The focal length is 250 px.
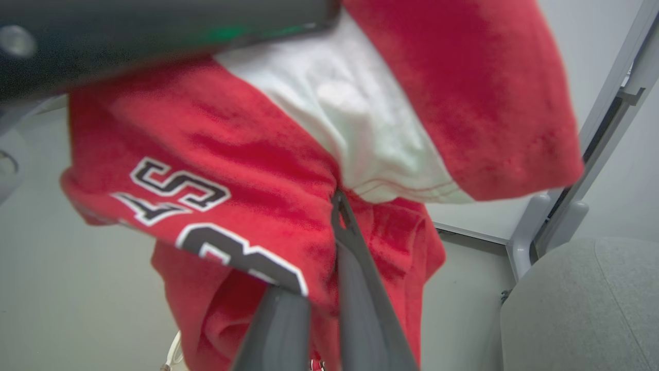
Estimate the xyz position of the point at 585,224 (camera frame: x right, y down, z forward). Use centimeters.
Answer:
(63.0, 10.2, 58.4)

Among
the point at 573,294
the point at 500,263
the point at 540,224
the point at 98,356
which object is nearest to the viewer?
the point at 573,294

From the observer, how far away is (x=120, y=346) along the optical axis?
511 mm

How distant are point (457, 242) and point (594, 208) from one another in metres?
0.34

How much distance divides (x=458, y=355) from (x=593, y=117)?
1.836 feet

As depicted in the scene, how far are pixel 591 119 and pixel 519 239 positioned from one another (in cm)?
33.7

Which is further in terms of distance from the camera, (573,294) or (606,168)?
(606,168)

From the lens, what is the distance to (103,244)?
751mm

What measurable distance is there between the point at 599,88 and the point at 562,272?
14.94 inches

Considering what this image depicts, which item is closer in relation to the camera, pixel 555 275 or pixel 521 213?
pixel 555 275

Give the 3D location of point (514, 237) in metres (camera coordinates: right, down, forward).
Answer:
(0.506, 0.147, 0.669)

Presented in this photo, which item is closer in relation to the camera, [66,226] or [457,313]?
[457,313]

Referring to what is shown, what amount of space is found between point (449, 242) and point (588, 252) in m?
0.46

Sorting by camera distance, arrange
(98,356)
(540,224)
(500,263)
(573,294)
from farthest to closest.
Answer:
(500,263)
(540,224)
(98,356)
(573,294)

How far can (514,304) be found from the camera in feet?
1.40

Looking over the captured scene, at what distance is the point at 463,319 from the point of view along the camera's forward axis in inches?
22.66

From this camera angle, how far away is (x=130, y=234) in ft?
2.56

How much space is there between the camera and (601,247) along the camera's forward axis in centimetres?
32.8

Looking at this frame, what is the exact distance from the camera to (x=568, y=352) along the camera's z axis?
0.870 ft

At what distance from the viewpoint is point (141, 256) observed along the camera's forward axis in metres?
0.71

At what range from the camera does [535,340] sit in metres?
0.33

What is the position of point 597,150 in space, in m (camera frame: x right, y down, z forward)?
(0.572, -0.070, 0.502)

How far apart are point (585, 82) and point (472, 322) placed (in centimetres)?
55.2
